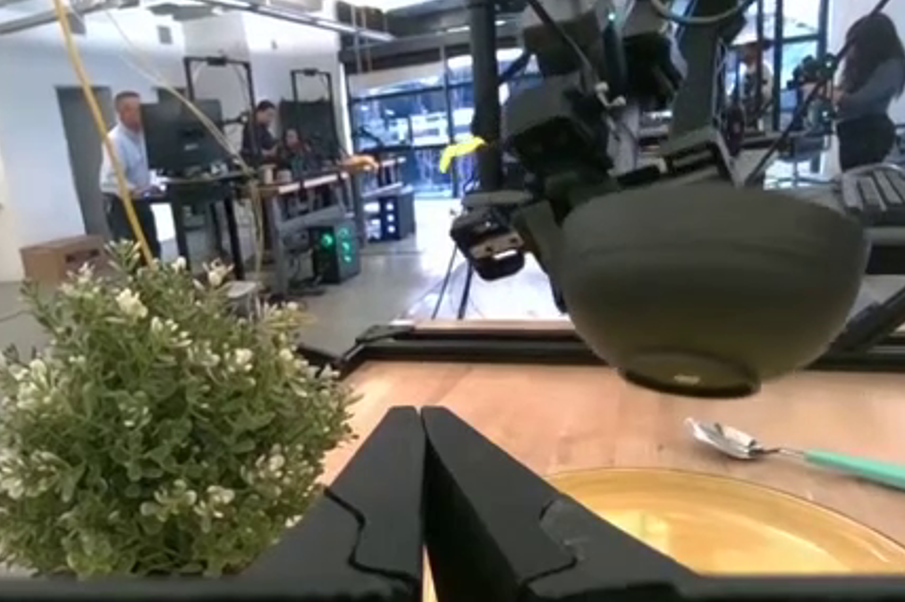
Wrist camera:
[INFO] L/R of the plate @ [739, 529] w.r.t. gripper: right
[INFO] the plate ahead of fingertips along the approach axis (cm): 25
[INFO] TCP vertical move in camera frame for the plate: down
